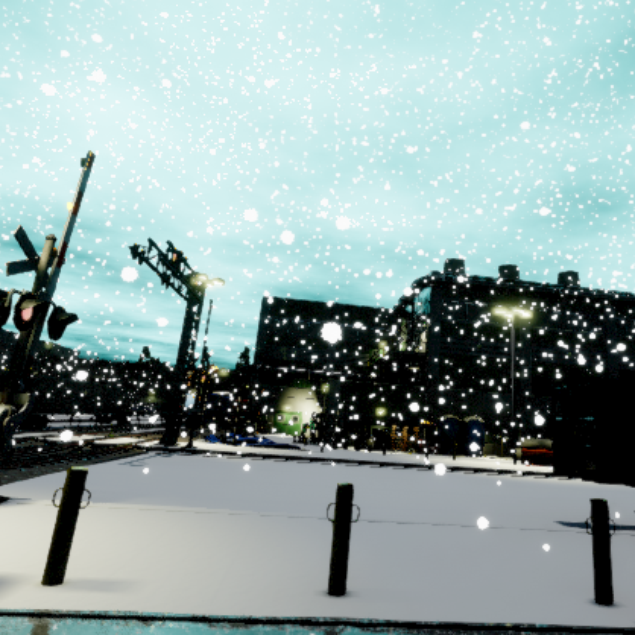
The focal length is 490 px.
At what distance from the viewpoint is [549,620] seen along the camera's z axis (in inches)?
205

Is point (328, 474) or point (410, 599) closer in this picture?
point (410, 599)

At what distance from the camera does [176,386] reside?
27.4 m

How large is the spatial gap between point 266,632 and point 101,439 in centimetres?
2516

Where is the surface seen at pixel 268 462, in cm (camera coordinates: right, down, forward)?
(-212, 676, 2403)

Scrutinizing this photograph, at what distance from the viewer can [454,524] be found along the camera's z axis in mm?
9991

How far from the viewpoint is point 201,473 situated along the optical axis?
727 inches

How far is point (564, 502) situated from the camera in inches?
647

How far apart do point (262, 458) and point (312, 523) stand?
16200 mm

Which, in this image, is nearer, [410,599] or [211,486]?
[410,599]

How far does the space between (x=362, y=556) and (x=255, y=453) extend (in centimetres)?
1862

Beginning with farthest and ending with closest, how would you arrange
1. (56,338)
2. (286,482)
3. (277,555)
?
1. (286,482)
2. (56,338)
3. (277,555)

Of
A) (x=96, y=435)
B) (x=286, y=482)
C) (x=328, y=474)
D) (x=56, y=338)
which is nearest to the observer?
(x=56, y=338)

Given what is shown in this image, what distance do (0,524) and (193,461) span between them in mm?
14534

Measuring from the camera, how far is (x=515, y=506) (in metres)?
14.8

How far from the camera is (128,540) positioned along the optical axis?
7.80 m

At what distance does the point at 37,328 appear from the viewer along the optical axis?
427 inches

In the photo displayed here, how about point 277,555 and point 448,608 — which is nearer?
point 448,608

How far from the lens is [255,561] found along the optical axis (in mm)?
6971

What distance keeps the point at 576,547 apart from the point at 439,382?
1246 inches

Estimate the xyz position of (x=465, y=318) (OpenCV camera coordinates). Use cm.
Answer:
(1301, 2, 4089)

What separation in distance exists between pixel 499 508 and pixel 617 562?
6873 millimetres

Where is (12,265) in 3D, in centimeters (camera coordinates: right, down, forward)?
(-566, -104, 995)
